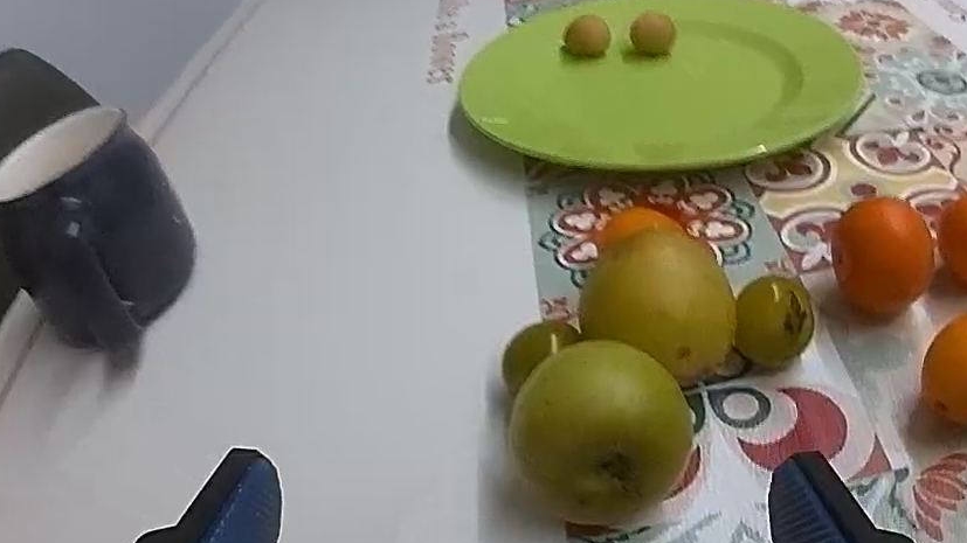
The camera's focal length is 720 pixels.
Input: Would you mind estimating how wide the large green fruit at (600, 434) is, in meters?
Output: roughly 0.046m
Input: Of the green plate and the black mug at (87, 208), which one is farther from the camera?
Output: the green plate
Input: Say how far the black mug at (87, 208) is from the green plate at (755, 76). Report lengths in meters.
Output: roughly 0.343m
